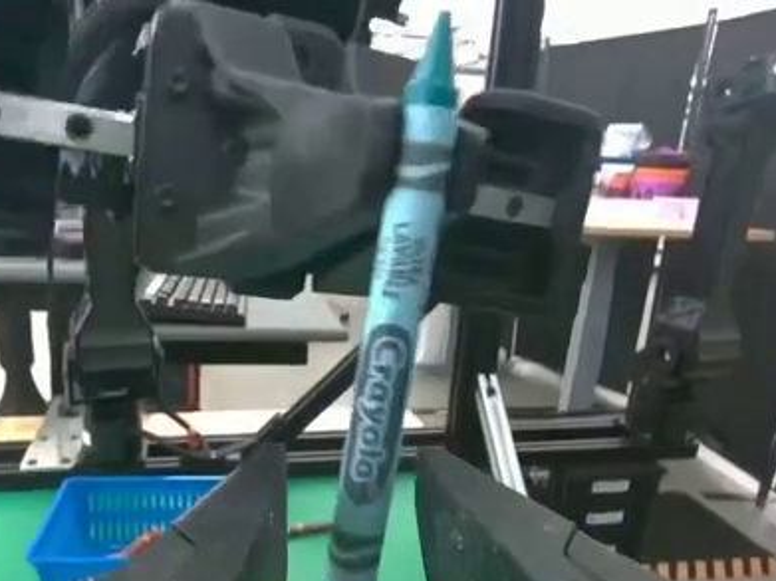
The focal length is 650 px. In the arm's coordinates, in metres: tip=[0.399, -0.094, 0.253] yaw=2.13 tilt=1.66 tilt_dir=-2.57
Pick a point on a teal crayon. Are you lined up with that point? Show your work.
Teal crayon: at (374, 377)
Where the gripper would land, going straight down: (354, 474)
Error right in the image ≈ 0.001 m
Error up in the image ≈ -0.006 m (as if seen from straight overhead; perspective puts the point's pixel above the landing spot)
Image right, in the arm's axes = (cos(yaw), sin(yaw)) = (cos(2.13), sin(2.13)) = (-0.531, 0.848)
Image up, in the arm's axes = (-sin(yaw), cos(yaw)) = (-0.848, -0.531)
Move = error right * image right + error up * image up = 0.001 * (-0.531, 0.848) + (-0.006) * (-0.848, -0.531) = (0.005, 0.004) m
Target = tip + move = (0.399, -0.094) + (0.005, 0.004) = (0.404, -0.090) m
Distance to move = sqrt(0.005^2 + 0.004^2) = 0.006 m
Lined up (within 0.02 m)? 0.006 < 0.02, so yes
